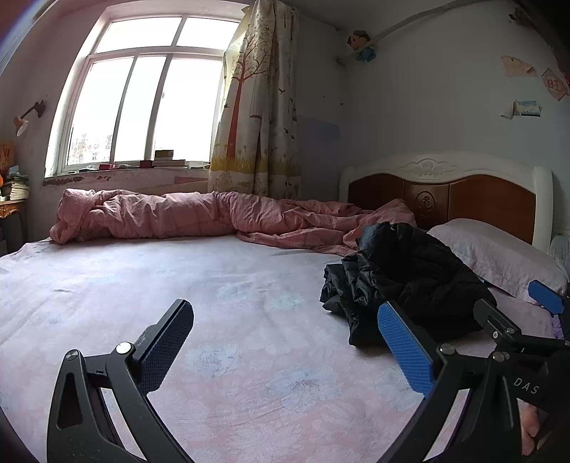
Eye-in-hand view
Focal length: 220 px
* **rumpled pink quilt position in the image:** 185,216
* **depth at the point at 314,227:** 91 cm.
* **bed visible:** Yes.
